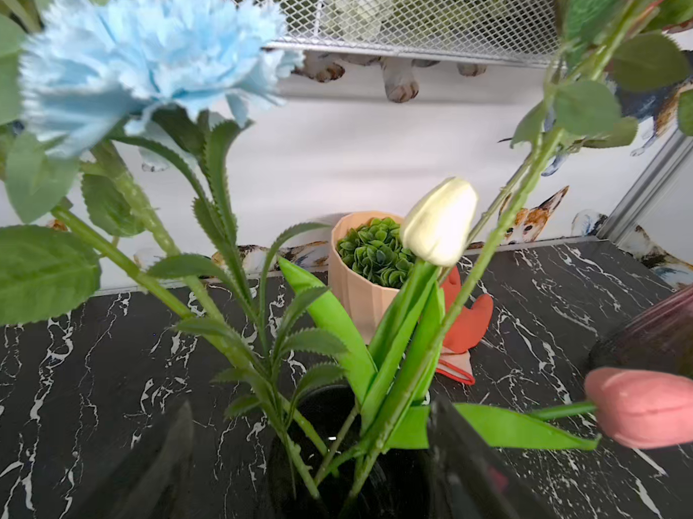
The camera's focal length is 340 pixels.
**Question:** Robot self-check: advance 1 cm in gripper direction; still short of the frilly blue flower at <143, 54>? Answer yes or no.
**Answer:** yes

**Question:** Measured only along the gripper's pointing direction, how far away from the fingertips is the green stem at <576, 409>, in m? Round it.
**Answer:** 0.05 m

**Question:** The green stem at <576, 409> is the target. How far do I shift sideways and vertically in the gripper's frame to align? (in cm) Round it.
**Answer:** right 13 cm and down 7 cm

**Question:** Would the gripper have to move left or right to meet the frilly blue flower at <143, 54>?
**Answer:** left

